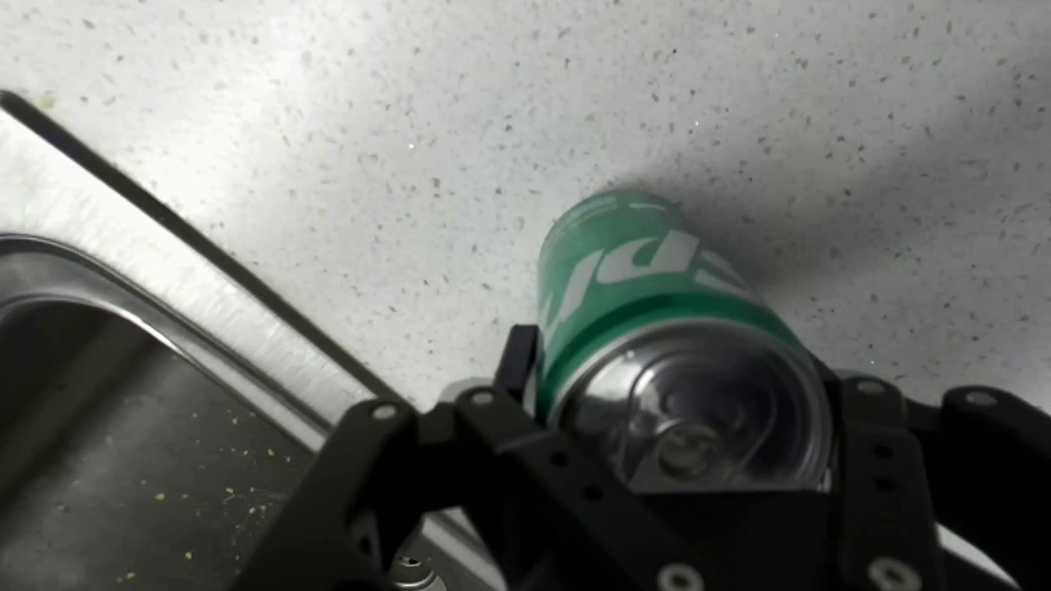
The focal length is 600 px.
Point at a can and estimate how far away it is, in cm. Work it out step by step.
Location: (686, 336)
Endpoints: (541, 341), (798, 339)
Span in the image = √((798 - 541)² + (341 - 339)²) = 257 px
True span ≈ 5.5 cm
Depth = focal length × true span / span in the image = 600 × 5.5 / 257 = 12.8 cm
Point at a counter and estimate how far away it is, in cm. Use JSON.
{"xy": [394, 164], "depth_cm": 20.7}
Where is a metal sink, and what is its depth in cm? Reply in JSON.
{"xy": [90, 213], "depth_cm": 21.4}
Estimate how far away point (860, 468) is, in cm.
9.3
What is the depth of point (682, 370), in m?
0.12
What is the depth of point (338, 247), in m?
0.22
